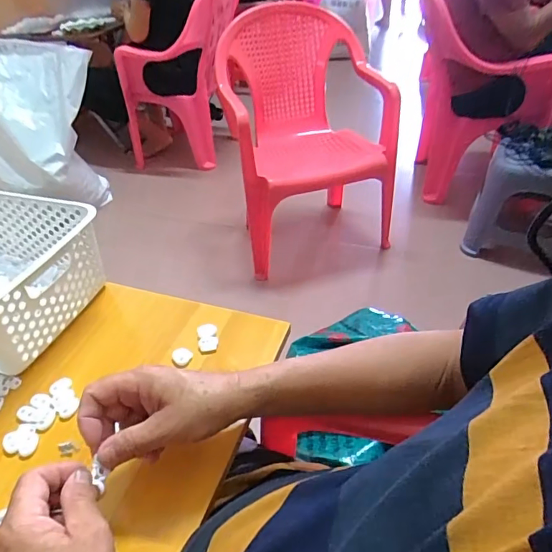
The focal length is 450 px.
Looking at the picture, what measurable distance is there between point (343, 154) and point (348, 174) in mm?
184

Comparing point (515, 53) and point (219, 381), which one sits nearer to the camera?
point (219, 381)

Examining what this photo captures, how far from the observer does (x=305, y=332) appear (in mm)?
1375

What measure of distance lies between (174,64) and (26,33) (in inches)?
25.54

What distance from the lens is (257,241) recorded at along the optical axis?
4.165ft

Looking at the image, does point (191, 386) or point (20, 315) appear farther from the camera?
point (20, 315)

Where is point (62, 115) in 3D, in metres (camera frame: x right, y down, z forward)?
(-0.710, -0.532, 1.483)

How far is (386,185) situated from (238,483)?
3.592 ft

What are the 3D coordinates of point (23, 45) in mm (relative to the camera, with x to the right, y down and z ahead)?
(-840, -766, 1484)

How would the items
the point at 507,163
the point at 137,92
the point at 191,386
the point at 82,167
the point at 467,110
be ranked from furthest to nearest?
the point at 137,92
the point at 82,167
the point at 467,110
the point at 507,163
the point at 191,386

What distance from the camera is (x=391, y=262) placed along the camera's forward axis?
1.39 metres

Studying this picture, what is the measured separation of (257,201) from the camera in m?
1.19

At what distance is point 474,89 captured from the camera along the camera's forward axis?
4.658 ft

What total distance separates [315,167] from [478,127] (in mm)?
630

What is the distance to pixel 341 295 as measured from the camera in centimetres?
137.1

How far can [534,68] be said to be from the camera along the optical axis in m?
1.30

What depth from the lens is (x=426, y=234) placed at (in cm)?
152.0

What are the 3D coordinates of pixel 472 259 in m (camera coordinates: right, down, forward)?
(0.597, -0.051, 1.385)

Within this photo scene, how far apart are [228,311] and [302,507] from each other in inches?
11.30

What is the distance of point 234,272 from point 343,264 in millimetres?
360

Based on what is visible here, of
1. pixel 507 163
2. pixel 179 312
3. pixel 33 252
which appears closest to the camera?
pixel 179 312

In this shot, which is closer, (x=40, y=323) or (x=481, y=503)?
(x=481, y=503)

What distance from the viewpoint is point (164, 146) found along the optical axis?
2156 mm
